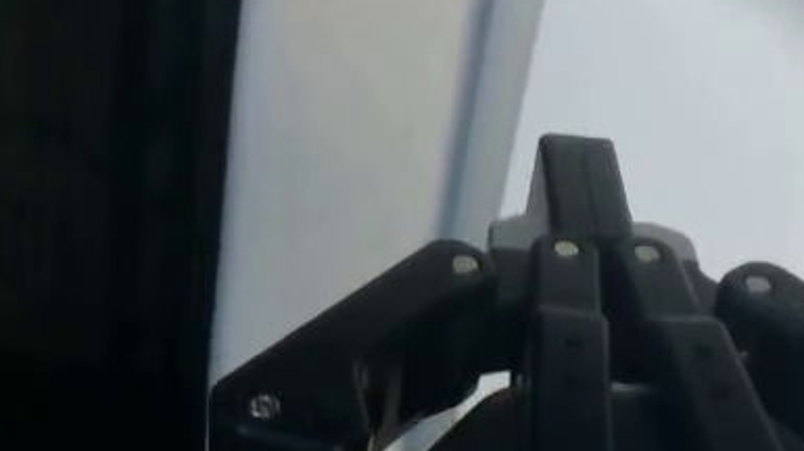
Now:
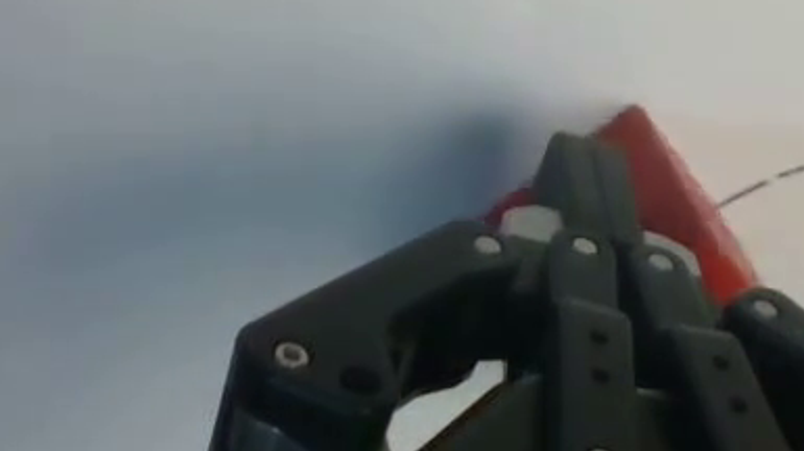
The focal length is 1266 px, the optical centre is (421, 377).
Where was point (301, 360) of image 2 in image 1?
moved
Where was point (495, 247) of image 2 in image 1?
moved
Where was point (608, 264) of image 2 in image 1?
moved
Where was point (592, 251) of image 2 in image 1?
moved
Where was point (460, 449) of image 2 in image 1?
moved
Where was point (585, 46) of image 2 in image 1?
out of view
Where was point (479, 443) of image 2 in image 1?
moved
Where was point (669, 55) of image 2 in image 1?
out of view
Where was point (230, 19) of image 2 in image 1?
out of view
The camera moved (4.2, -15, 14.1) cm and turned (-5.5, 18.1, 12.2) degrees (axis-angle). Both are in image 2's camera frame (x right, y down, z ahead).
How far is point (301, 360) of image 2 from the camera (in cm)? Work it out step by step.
Same point in image 1: it moved, so can't triangulate
Depth by eye ≈ 15.4 cm
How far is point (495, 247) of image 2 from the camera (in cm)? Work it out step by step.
Same point in image 1: it moved, so can't triangulate
Depth by eye ≈ 18.8 cm
